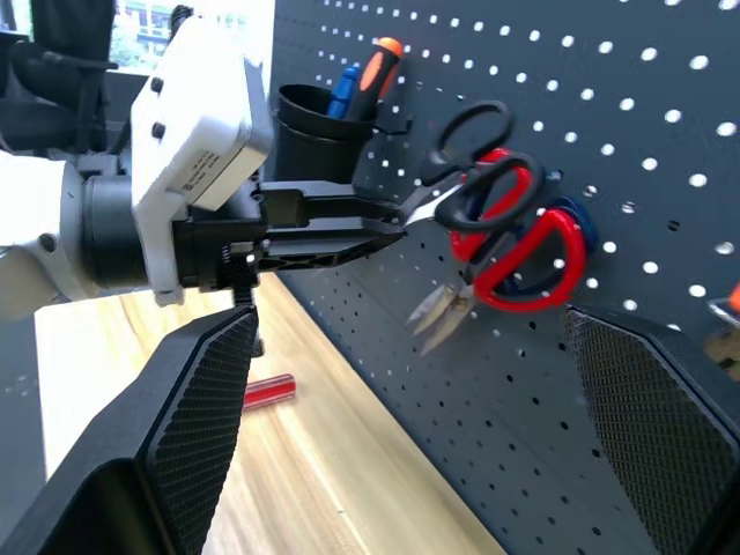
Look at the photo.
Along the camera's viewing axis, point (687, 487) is 66 mm out.
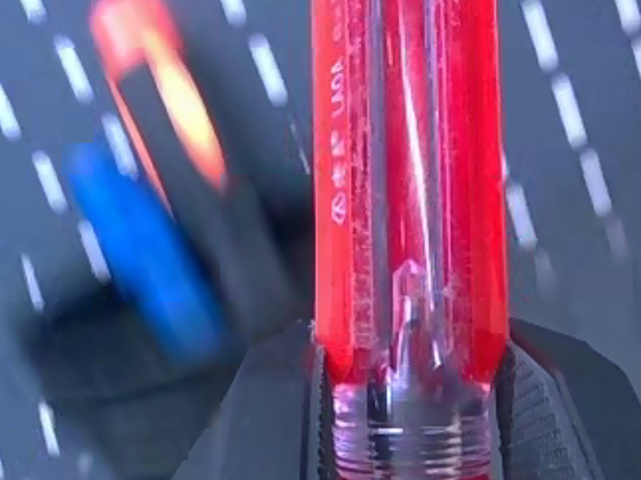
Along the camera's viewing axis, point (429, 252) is 89 mm out.
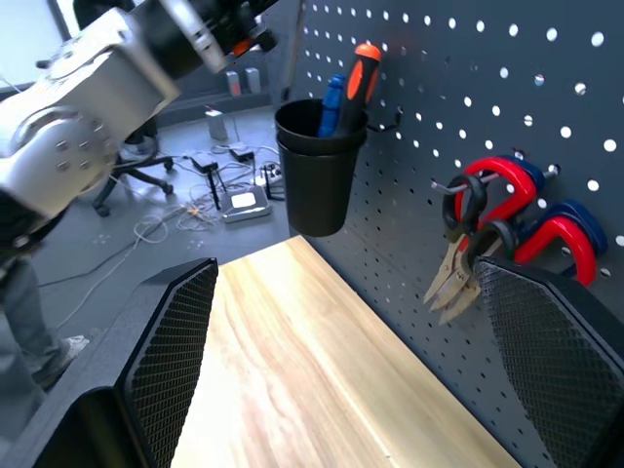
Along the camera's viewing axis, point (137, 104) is 229 mm out.
